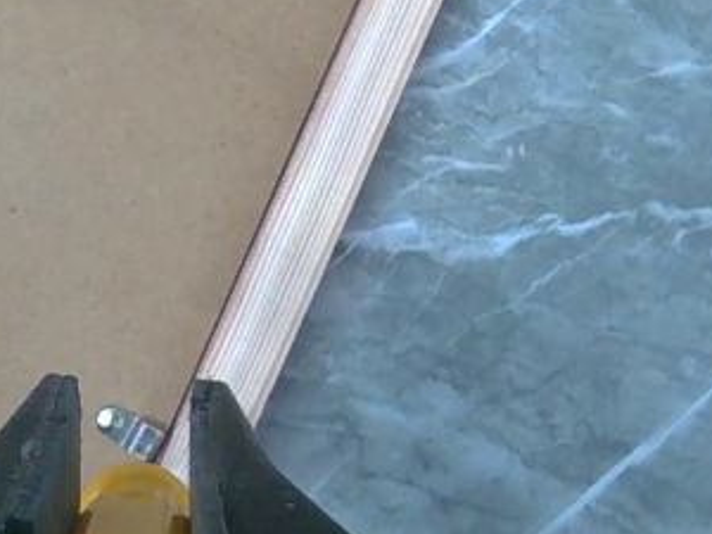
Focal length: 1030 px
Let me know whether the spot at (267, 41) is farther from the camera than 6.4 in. yes
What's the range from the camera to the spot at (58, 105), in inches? approximately 8.7 in
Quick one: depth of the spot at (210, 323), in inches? approximately 9.0 in
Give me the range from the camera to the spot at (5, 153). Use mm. approximately 219 mm
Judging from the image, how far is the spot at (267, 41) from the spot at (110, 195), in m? approximately 0.049 m
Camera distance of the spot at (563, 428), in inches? approximately 9.9 in
